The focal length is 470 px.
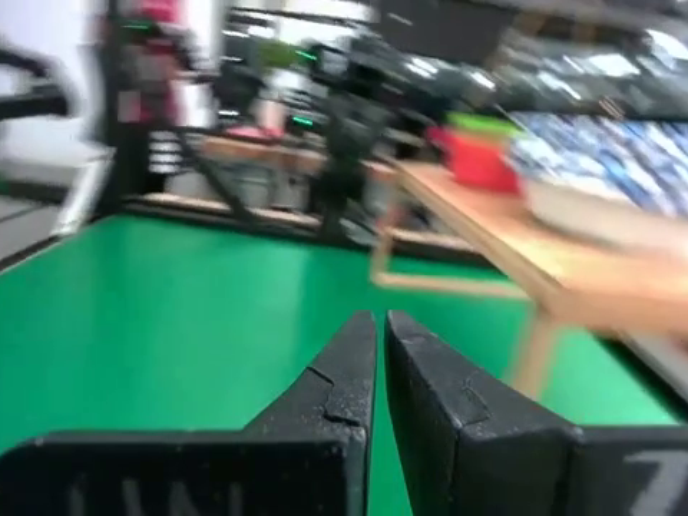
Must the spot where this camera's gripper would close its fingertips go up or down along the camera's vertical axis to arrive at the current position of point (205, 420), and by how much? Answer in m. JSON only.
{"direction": "down", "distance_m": 0.099}

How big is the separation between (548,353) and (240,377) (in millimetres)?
248

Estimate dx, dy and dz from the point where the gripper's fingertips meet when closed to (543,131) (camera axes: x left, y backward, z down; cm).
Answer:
(-13.4, -22.7, -11.0)

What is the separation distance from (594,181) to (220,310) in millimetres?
373

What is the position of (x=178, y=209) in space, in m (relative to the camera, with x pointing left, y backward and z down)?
(0.285, -0.806, -0.083)

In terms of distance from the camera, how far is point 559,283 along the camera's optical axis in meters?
0.24

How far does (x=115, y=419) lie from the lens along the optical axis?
1.065 ft

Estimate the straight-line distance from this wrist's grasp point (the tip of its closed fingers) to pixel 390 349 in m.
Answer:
0.01

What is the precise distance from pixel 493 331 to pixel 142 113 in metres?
0.61

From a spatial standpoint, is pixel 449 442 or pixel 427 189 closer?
pixel 449 442

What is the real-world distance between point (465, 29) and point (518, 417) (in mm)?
3157

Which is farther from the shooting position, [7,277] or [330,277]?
[330,277]

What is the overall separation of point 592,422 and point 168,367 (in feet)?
1.22

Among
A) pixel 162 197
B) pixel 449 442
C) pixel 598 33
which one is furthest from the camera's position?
pixel 598 33

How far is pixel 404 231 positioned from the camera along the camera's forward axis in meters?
0.85

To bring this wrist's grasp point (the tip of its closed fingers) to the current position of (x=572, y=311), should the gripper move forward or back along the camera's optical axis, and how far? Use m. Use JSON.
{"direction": "forward", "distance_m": 0.134}

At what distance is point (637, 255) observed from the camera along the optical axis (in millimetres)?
308

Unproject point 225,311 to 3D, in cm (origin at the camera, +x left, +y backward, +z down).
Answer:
(12.6, -50.1, 5.7)

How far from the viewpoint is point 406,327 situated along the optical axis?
0.10m

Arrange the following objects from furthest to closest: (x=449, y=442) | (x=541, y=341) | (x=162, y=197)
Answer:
(x=162, y=197) → (x=541, y=341) → (x=449, y=442)

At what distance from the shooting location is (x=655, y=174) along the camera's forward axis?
0.908 ft

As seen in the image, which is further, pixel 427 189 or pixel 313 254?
pixel 313 254

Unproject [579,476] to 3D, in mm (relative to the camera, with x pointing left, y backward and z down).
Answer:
(-19, -38, 18)

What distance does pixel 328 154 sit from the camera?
710 millimetres

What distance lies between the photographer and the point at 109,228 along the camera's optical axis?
0.70 m

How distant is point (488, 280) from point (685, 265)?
1.378ft

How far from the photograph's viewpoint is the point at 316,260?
2.297 ft
